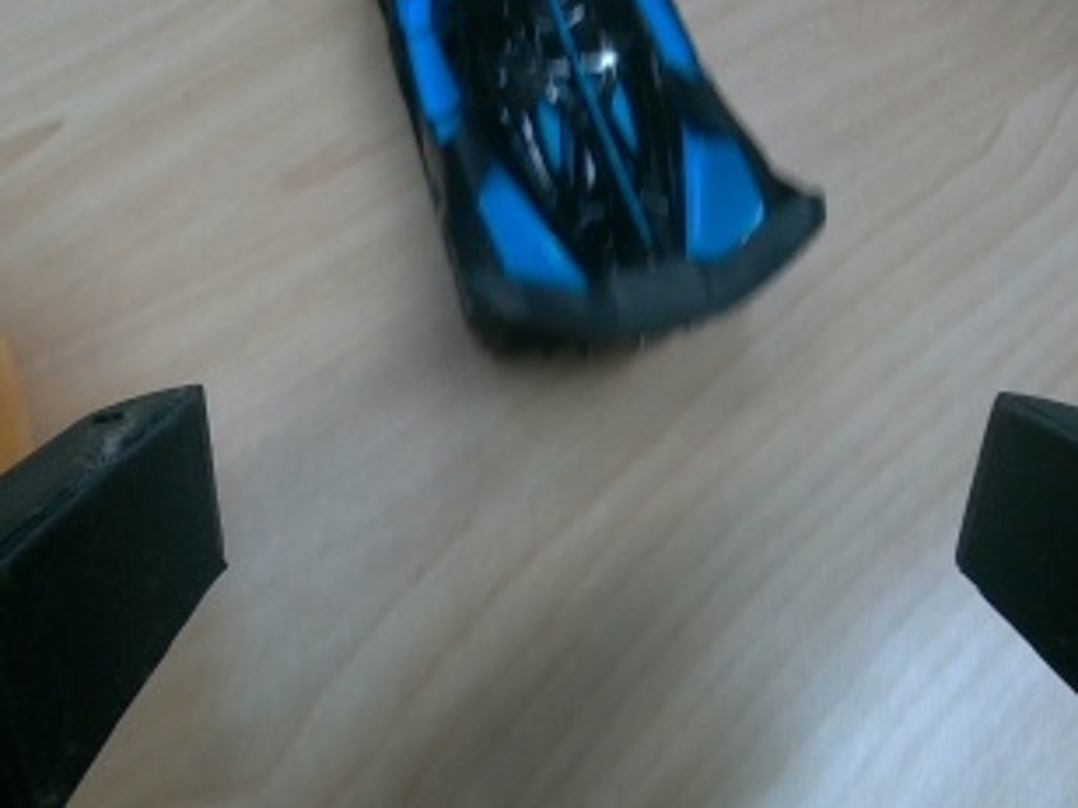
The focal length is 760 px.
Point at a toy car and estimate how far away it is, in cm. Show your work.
Location: (624, 218)
Endpoints: (429, 177), (718, 95)
Size in the image = √((718 − 429)² + (177 − 95)²) = 300 px
Real size ≈ 6.1 cm
Depth = focal length × real size ÷ size in the image = 760 × 6.1 ÷ 300 = 15.5 cm
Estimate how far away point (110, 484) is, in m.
0.070
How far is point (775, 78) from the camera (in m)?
0.193
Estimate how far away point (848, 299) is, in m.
0.168
